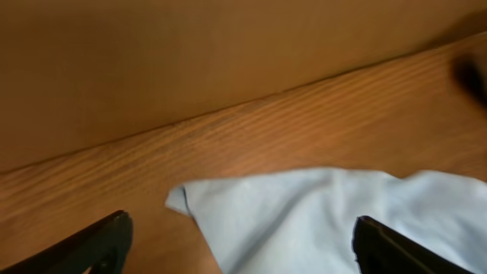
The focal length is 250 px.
(1) Along the gripper's forward direction, how far do the fingertips have left to the light-blue garment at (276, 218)?
Solution: 12 cm in the pointing direction.
(2) Is the light-blue garment on the left or right of the gripper as seen in the photo?
Solution: The answer is right.
